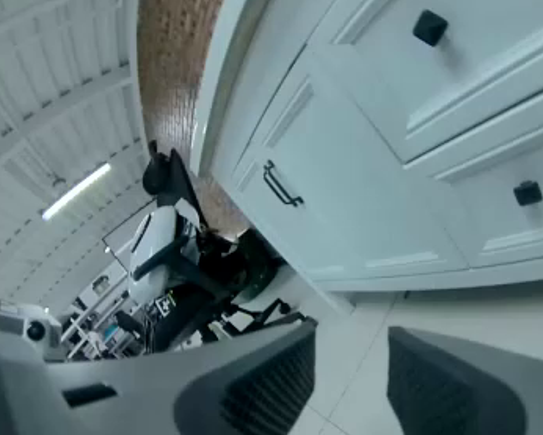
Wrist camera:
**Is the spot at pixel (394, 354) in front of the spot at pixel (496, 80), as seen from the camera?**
yes

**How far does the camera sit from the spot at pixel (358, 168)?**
34 centimetres

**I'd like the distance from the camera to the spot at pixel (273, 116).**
41 centimetres

